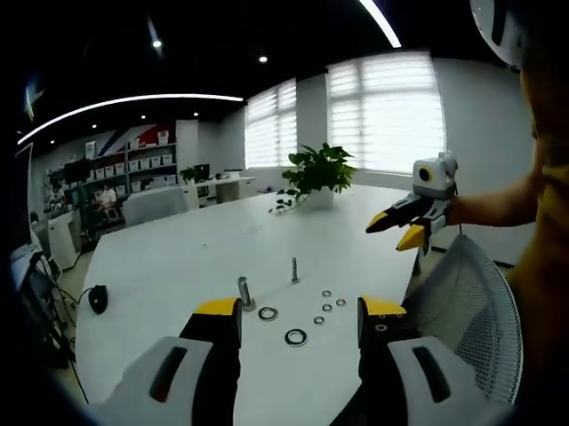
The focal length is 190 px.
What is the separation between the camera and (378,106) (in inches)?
86.85

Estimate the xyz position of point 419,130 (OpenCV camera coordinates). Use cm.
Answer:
(166.6, -115.7, 191.5)

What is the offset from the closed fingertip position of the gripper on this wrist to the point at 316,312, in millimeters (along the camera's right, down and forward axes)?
(36, 116, 195)

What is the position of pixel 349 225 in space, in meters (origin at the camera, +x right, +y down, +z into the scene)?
(0.230, 0.036, 0.760)

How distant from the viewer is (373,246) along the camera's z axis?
1.868 ft

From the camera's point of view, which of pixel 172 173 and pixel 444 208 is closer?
pixel 444 208

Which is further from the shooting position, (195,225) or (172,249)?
(195,225)

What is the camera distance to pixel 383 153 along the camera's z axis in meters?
2.372

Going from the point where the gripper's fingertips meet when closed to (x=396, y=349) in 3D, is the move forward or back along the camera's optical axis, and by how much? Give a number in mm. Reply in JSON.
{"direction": "back", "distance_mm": 63}

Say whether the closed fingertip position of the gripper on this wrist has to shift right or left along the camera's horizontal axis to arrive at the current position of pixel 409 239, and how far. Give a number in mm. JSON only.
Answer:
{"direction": "right", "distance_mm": 151}

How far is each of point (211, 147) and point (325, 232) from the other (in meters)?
5.983

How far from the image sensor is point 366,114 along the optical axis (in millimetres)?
2367

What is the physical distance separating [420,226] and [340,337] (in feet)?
0.684

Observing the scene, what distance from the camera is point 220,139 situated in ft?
17.643

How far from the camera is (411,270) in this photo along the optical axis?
412mm

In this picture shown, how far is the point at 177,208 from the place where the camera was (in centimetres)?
103.0

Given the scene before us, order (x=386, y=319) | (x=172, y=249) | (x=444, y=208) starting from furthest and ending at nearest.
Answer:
(x=172, y=249), (x=444, y=208), (x=386, y=319)

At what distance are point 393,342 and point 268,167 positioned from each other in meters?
4.241

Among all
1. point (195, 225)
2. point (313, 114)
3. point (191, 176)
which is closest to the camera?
point (195, 225)

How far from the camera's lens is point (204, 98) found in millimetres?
4099

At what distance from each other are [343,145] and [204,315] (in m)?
3.051

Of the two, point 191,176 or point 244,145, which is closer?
point 191,176

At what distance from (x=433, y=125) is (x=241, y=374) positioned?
2.842 meters

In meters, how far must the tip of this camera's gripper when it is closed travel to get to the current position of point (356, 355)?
0.194

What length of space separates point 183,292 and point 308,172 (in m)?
0.877

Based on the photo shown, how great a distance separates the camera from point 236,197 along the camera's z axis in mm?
3690

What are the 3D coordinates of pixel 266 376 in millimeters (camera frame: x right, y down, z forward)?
(-38, 214, 183)
